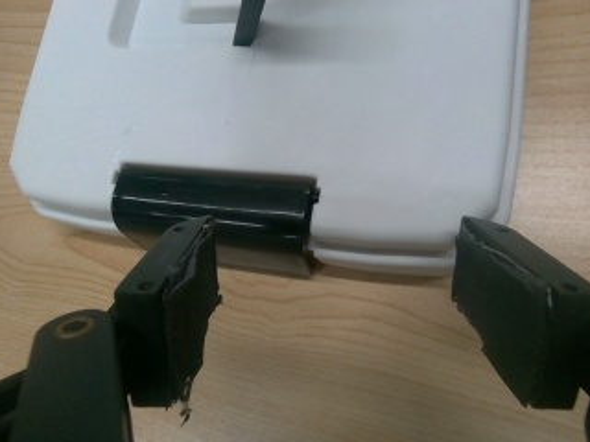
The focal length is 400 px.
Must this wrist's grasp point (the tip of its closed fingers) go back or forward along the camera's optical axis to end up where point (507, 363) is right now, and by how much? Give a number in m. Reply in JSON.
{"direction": "back", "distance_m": 0.037}

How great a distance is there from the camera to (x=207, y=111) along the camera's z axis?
0.14m

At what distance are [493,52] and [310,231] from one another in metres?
0.07

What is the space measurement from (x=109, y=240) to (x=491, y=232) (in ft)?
0.47

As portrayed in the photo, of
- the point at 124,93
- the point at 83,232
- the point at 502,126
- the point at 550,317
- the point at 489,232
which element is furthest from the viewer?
the point at 83,232

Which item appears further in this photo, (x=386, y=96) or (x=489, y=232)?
(x=386, y=96)

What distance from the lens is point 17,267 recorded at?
0.578 ft

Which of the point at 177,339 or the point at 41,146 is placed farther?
the point at 41,146

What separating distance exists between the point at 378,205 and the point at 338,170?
0.02 metres

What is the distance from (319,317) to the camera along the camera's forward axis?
0.459 feet

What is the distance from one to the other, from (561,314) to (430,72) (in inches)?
3.21

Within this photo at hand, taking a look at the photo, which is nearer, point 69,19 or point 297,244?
point 297,244

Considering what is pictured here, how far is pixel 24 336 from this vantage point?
0.17 metres

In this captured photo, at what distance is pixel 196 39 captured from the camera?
0.489 feet

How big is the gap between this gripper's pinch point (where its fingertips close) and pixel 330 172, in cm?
2.3

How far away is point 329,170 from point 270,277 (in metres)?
0.05

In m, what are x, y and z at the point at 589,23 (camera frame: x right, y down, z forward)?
(0.103, -0.069, 0.137)

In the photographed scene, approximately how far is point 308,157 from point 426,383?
8.2 centimetres

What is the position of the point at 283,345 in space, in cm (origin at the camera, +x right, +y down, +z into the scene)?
(-0.4, 4.4, 14.1)

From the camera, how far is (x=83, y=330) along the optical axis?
2.62 inches

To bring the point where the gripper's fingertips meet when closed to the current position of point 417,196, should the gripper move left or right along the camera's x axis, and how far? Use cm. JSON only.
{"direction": "right", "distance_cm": 2.4}

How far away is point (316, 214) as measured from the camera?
0.12 meters

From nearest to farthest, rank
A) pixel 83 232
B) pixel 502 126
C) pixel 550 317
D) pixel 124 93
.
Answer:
1. pixel 550 317
2. pixel 502 126
3. pixel 124 93
4. pixel 83 232

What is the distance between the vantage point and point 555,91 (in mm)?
135

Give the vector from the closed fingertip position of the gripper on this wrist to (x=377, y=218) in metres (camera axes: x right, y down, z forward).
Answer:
(0.013, -0.007, 0.002)

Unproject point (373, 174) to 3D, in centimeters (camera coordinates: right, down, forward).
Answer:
(2.3, -1.4, 11.7)

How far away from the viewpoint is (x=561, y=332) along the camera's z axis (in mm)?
65
